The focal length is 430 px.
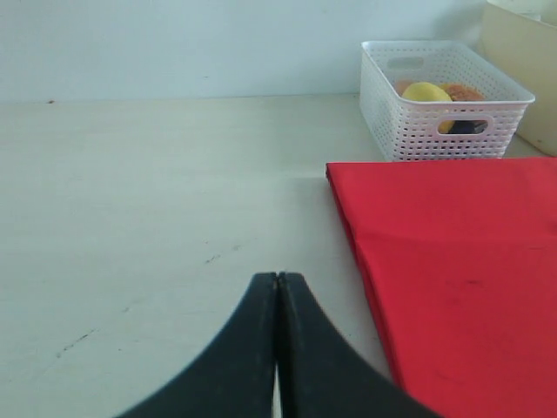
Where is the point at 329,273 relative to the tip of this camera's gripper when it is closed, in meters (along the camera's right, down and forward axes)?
(0.043, 0.040, 0.249)

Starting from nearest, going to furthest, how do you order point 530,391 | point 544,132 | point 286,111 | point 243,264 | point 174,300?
point 530,391
point 174,300
point 243,264
point 544,132
point 286,111

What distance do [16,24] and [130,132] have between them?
21.1cm

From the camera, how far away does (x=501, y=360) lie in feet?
0.936

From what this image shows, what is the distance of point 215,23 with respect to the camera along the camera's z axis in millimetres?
606

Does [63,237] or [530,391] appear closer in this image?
[530,391]

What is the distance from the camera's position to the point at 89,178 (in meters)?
0.481

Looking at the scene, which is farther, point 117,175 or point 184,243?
point 117,175

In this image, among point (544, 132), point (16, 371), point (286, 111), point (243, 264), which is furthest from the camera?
point (286, 111)

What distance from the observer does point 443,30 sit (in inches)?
25.58

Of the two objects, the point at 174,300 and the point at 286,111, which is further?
the point at 286,111

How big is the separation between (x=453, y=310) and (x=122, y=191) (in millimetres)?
341

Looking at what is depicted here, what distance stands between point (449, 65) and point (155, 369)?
0.560 meters

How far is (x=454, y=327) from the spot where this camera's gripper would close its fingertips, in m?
0.231

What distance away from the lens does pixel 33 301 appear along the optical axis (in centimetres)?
33.9

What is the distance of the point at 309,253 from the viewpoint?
1.272 ft

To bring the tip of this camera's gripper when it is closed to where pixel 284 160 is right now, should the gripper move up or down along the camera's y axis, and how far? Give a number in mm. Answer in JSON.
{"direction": "up", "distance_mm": 67}

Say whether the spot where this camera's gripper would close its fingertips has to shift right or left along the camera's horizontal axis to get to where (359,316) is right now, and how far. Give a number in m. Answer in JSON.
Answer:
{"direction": "right", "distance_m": 0.062}

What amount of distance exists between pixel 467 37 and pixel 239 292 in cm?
54.8

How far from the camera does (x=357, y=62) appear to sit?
662mm

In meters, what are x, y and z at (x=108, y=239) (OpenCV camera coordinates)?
(-0.156, 0.046, 0.399)

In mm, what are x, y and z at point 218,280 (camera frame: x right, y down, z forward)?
(-49, 76, 359)

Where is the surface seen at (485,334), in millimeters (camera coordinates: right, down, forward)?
(145, 101, 301)

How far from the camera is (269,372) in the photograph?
0.240ft

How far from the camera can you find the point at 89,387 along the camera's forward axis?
28.3 cm

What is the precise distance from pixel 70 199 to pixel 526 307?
426 millimetres

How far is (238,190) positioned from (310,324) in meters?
0.383
